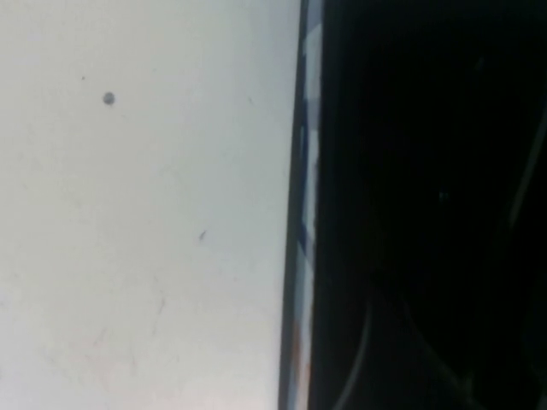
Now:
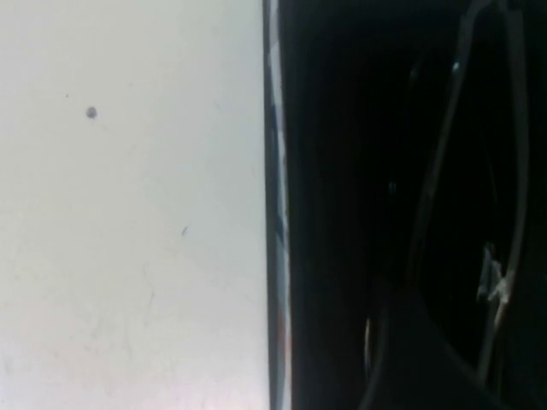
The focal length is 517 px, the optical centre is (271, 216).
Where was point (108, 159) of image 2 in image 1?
[124, 151]
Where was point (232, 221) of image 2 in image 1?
[256, 229]
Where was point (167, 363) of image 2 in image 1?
[172, 380]
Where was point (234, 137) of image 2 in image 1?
[265, 136]
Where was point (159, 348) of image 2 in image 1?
[165, 364]
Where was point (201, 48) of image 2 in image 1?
[235, 34]
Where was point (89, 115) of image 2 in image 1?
[106, 101]
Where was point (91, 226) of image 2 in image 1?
[100, 225]
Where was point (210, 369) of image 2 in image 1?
[220, 390]
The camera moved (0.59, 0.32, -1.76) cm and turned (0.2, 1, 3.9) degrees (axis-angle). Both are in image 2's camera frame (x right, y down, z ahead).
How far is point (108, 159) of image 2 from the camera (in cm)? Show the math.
In image 1: (124, 151)
Lens distortion: small
Corrected for the turn = (124, 151) rotated by (-0.2, -1, -3.9) degrees = (110, 163)
Disparity in y = 163 - 159 = 4 px, too small to triangulate
Depth ≈ 16.4 cm
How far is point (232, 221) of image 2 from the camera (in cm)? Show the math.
In image 1: (256, 229)
Lens distortion: small
Corrected for the turn = (256, 229) rotated by (-0.2, -1, -3.9) degrees = (248, 232)
Disparity in x = 248 - 232 = 16 px
Pixels from centre = 248 - 271 = -23 px
Depth = (focal length * move right - pixels from centre * move ahead) / disparity = (517 * 0.59 - (-23) * (-1.76)) / 16 = (305.03 - 40.48) / 16 = 264.55 / 16 = 16.5 cm
